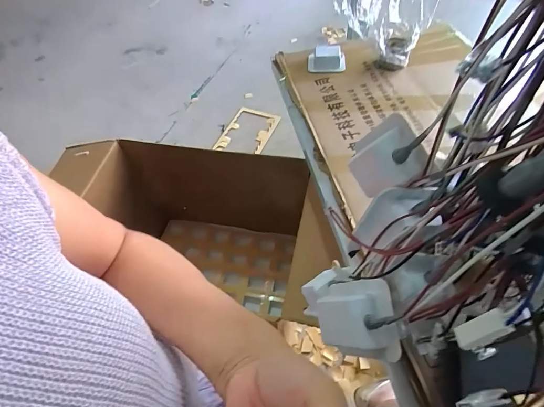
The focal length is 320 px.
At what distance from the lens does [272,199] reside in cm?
97.0

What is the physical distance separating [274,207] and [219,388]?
2.586ft

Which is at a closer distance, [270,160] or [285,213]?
[270,160]

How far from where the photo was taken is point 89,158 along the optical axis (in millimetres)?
840

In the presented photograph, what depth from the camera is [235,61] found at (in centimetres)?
171.8

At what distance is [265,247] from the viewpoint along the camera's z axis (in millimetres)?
1085

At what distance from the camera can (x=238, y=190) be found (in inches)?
37.95

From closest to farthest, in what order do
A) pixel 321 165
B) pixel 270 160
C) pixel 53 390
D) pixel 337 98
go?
pixel 53 390, pixel 321 165, pixel 337 98, pixel 270 160

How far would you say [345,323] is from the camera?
0.28 metres

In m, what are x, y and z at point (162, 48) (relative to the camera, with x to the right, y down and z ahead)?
(-0.595, -0.843, 1.728)

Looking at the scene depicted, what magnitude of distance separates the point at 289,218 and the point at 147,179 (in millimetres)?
460

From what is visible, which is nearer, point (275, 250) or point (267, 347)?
point (267, 347)

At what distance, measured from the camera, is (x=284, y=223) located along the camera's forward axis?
106.4 centimetres

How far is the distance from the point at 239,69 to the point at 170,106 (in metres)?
0.61

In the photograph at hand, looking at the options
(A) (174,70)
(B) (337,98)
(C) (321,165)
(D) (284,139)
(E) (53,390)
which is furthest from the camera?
(A) (174,70)

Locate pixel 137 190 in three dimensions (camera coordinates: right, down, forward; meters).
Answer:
(-0.436, -0.043, 1.028)

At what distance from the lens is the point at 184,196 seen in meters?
1.04

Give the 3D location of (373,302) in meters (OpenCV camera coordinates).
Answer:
(0.086, 0.084, 0.268)

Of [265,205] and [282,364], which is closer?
[282,364]

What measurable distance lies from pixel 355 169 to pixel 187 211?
892 mm

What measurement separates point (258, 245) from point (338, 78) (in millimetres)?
624

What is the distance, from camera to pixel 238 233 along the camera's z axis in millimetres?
1149

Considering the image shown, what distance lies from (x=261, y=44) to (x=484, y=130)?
1.67 metres
